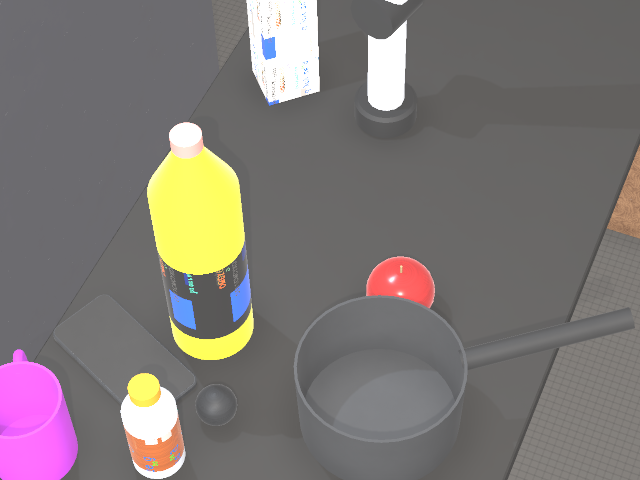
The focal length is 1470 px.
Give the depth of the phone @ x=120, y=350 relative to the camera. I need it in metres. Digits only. 1.56
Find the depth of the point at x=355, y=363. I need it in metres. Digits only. 1.55
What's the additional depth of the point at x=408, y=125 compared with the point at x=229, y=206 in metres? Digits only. 0.35
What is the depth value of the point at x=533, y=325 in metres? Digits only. 1.58
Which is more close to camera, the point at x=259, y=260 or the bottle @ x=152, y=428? bottle @ x=152, y=428
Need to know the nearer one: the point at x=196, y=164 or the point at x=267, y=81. point at x=196, y=164
